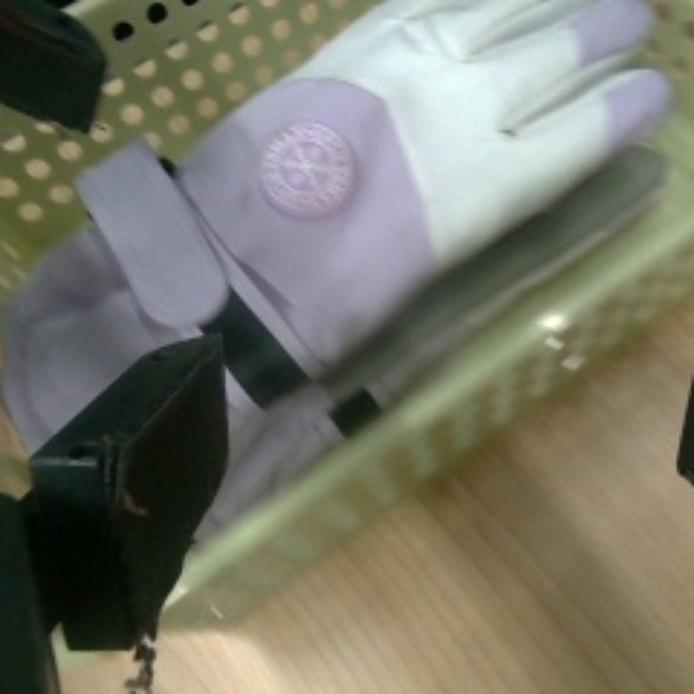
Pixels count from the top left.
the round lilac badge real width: 28 mm.
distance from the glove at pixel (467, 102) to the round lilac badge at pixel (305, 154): 53 mm.
